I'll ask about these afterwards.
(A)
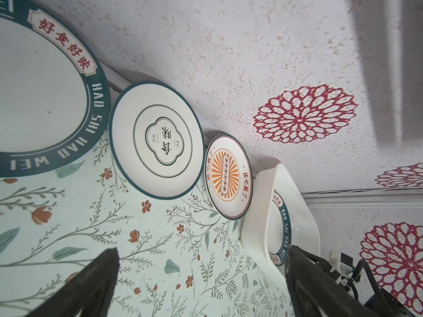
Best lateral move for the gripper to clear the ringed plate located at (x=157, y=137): right.
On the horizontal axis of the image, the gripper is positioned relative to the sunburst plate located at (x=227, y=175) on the left.
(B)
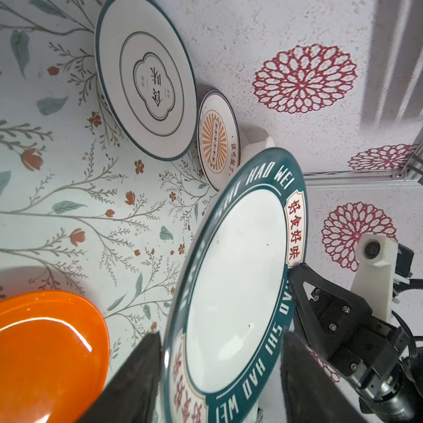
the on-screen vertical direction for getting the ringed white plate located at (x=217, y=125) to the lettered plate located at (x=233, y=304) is down
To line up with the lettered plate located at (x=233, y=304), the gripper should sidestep right.
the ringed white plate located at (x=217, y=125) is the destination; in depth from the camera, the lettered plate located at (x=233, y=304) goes farther
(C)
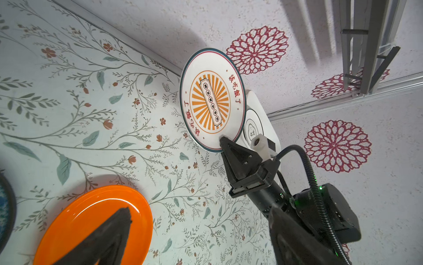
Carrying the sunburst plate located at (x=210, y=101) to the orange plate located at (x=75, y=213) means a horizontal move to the left in the frame.
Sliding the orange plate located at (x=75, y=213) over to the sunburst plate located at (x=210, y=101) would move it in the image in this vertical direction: up.
